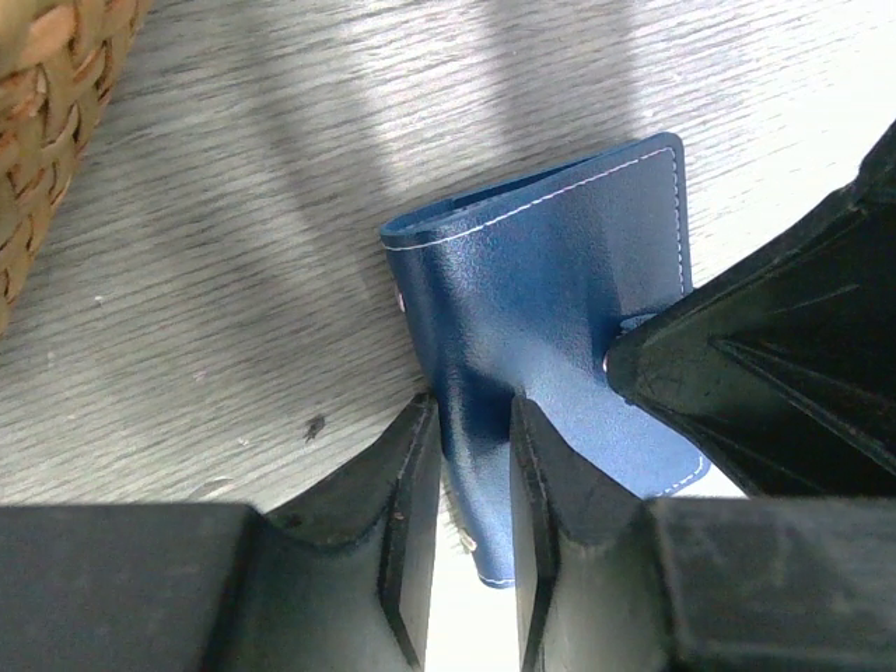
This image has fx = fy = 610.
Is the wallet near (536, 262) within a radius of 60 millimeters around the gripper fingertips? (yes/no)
Yes.

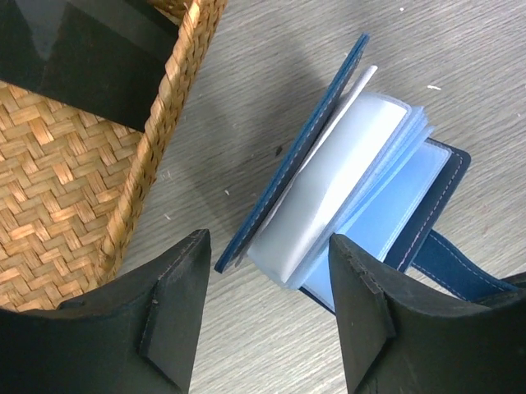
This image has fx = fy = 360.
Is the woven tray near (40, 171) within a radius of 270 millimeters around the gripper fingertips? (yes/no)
Yes.

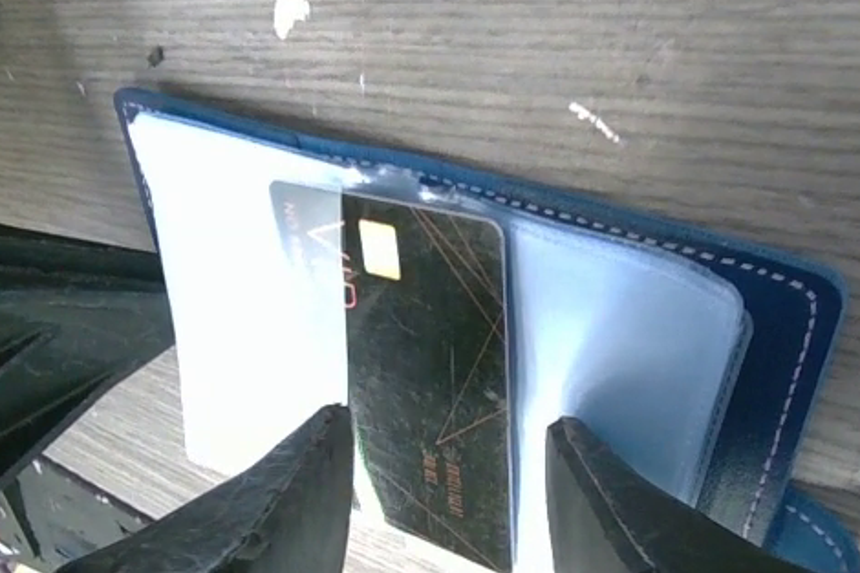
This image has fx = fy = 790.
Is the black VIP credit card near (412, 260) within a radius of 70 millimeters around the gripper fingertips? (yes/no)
Yes.

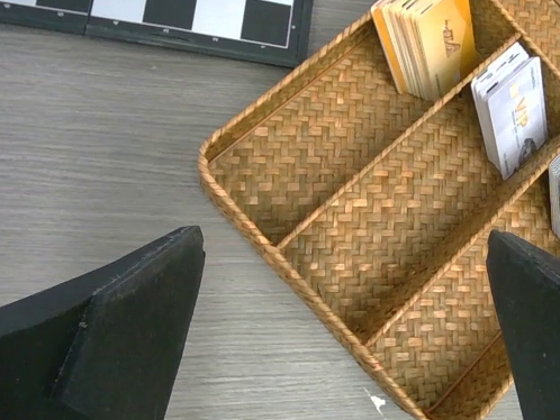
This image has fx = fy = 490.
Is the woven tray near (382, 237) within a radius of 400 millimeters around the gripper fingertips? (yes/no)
Yes.

